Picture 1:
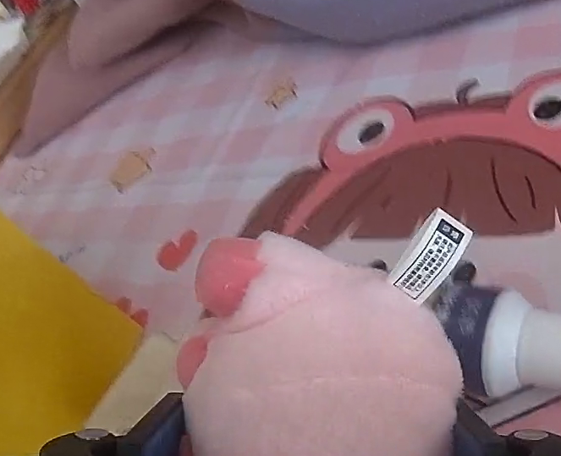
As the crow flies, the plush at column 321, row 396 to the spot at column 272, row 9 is 0.278m.
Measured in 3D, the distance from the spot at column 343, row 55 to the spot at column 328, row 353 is 0.265m.
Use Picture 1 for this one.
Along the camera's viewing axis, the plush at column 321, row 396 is 0.112m out.
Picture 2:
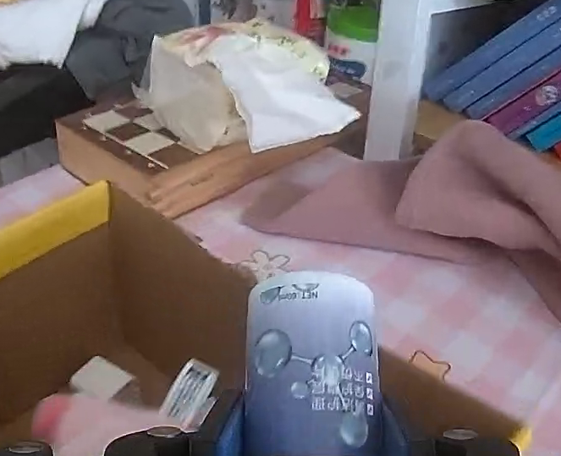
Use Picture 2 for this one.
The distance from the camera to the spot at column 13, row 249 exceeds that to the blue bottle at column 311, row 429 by 0.163m.
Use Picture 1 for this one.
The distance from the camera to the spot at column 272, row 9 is 0.343m.
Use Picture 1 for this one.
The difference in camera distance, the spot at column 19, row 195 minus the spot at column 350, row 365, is 0.361m.
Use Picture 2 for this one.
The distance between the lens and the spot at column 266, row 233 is 0.483m.
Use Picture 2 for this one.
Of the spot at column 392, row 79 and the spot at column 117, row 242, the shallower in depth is the spot at column 117, row 242.
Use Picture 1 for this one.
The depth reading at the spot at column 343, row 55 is 0.350m.
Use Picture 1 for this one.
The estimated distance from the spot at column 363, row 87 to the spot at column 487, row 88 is 0.071m.
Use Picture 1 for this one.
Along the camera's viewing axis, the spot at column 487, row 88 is 0.273m out.
